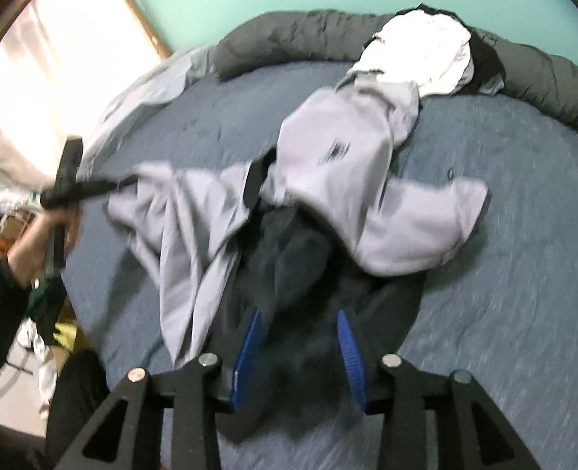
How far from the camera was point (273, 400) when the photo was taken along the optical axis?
0.224 metres

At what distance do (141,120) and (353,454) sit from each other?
122.1 cm

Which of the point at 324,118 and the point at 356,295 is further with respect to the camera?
the point at 324,118

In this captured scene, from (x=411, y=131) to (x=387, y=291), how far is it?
34.0 centimetres

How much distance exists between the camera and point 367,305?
249mm

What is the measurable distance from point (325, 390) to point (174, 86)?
4.190ft

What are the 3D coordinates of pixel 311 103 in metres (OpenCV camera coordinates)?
(0.034, -0.218, 0.358)

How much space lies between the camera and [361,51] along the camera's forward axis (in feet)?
1.963

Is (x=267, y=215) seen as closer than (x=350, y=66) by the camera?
Yes

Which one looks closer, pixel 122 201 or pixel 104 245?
pixel 122 201

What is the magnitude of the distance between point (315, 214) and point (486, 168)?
1.105ft

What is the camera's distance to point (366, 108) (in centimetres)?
37.0

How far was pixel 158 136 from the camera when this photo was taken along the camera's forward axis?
0.713 metres

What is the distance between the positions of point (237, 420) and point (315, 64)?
952 mm

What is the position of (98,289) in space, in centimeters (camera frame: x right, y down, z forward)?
(-42.9, 11.2, 41.1)

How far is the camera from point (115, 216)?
0.975 ft

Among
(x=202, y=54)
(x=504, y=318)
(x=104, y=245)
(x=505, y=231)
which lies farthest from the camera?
(x=202, y=54)

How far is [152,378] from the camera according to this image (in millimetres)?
67

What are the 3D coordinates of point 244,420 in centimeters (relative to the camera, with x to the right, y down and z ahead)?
(-5.2, 20.5, 21.0)

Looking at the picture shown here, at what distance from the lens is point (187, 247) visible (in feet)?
0.985

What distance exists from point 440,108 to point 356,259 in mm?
460

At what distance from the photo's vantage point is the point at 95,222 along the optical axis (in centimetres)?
56.0

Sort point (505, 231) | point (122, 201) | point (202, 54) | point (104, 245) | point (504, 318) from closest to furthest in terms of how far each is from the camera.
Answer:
point (504, 318) → point (505, 231) → point (122, 201) → point (104, 245) → point (202, 54)
